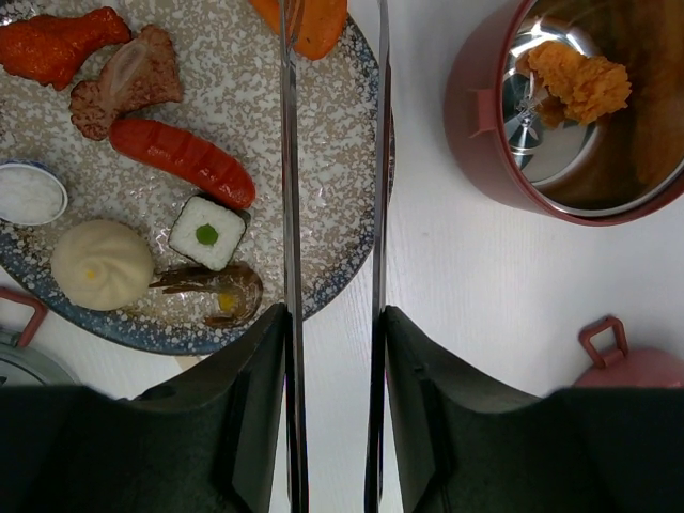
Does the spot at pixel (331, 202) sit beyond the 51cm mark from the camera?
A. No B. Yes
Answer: A
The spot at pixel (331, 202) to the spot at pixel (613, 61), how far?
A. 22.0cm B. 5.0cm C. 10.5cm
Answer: A
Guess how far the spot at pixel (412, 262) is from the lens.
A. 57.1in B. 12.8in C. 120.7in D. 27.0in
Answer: B
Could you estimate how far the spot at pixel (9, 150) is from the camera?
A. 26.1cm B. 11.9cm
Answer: A
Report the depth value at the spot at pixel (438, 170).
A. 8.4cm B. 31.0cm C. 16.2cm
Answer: B
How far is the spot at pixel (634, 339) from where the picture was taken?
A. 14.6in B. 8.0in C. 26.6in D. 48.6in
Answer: A
